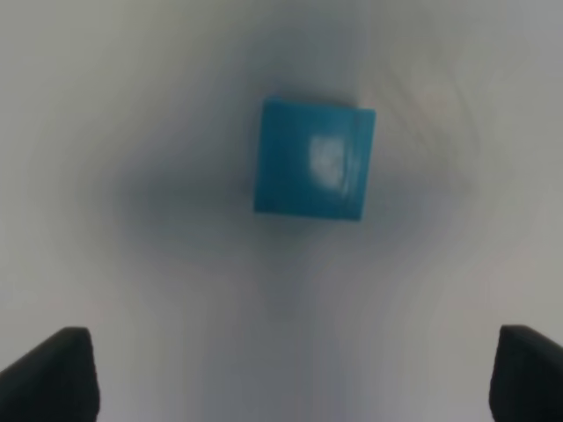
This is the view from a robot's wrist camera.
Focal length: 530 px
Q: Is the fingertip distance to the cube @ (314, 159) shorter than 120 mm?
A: Yes
